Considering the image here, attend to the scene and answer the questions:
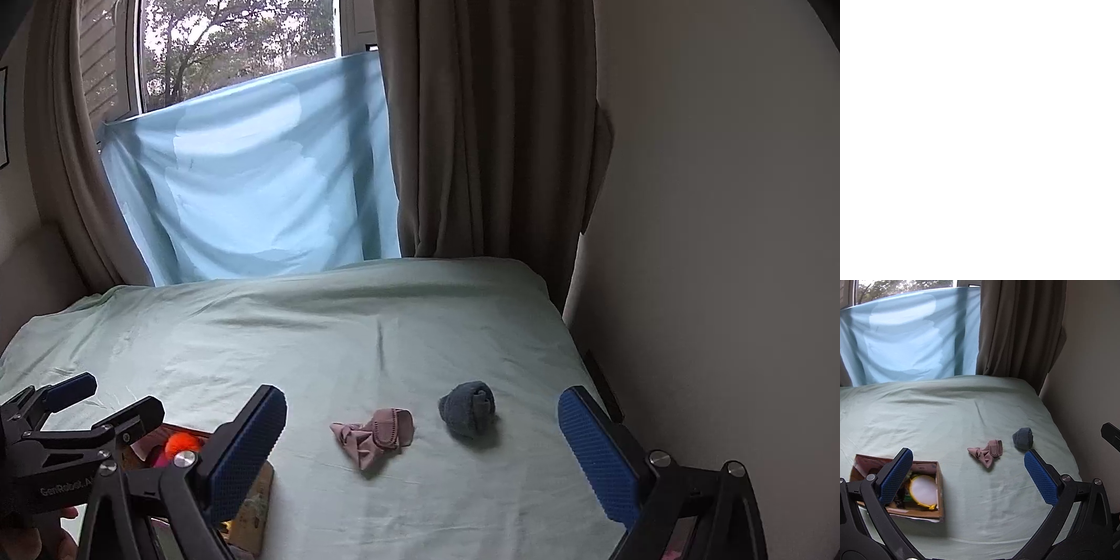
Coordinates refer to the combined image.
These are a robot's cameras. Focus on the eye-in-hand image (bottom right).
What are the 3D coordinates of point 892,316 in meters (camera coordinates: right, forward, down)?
(-0.552, 0.515, -0.672)

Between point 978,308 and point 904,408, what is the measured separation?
768mm

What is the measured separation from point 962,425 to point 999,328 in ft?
1.756

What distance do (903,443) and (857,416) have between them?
0.368 metres

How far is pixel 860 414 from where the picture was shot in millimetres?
488

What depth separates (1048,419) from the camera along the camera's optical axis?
0.651 m

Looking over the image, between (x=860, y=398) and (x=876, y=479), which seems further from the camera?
(x=860, y=398)

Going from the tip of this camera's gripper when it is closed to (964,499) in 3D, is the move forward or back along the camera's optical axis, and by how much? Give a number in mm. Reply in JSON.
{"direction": "forward", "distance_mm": 230}

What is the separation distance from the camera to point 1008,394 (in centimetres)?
72.6

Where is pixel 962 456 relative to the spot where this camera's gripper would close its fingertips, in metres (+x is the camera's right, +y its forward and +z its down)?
(-0.051, 0.333, 0.104)

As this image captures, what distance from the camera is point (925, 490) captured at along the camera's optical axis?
323 mm

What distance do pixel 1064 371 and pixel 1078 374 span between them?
0.120 metres

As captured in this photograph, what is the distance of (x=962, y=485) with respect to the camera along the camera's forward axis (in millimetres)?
393

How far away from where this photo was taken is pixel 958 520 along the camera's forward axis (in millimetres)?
311

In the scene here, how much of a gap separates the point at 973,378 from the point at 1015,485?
1.960ft

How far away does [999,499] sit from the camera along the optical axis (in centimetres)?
37.4

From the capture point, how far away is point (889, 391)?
61.1 cm

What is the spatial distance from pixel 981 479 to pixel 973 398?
1.337 ft

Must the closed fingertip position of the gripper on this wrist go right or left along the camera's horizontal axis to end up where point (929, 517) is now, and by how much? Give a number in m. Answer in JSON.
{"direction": "left", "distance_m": 0.101}

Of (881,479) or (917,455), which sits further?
(917,455)

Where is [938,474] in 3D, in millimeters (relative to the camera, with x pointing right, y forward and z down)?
(-109, 327, 151)

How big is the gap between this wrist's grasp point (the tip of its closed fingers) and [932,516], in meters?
0.246

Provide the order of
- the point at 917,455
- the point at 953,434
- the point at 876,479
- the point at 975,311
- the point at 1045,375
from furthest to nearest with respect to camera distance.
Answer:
the point at 1045,375 → the point at 975,311 → the point at 953,434 → the point at 917,455 → the point at 876,479

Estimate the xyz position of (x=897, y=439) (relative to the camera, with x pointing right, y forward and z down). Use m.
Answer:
(-0.333, 0.457, 0.086)

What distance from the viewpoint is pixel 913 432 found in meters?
0.496

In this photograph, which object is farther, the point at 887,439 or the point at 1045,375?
the point at 1045,375

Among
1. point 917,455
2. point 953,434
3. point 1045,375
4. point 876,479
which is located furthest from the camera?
point 1045,375
